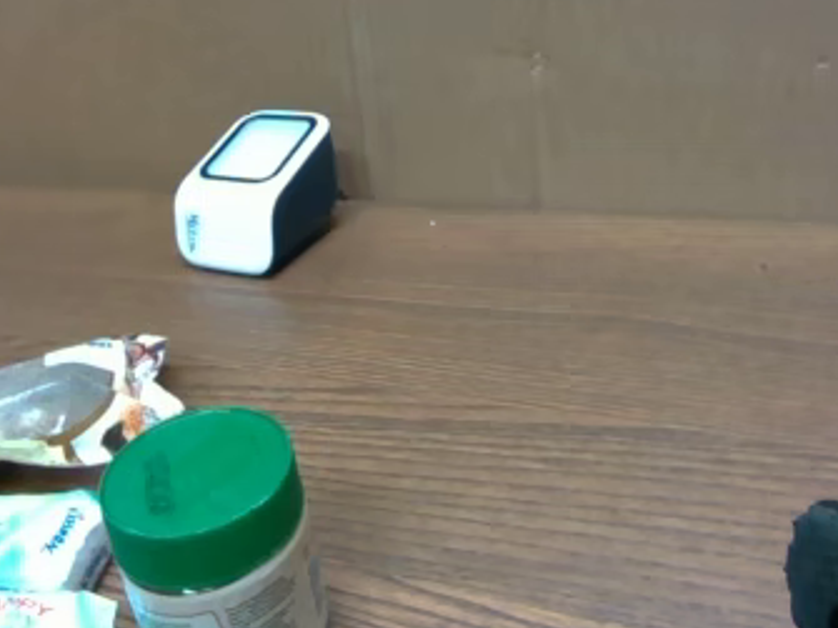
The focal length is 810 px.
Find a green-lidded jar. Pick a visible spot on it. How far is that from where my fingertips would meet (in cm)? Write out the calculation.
Where the fingertips would meet: pixel (401, 539), depth ≈ 9.5 cm
Green-lidded jar: pixel (201, 491), depth ≈ 26.3 cm
Forward = object depth − fingertip depth = 26.3 − 9.5 = 16.8 cm
Right of the fingertips ≈ -6.5 cm
Down from the fingertips ≈ 4.6 cm
Distance = √(forward² + right² + down²) = √(16.8² + (-6.5)² + 4.6²) = 18.6 cm
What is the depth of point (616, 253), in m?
0.566
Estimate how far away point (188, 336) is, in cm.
52.6
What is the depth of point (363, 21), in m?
0.643
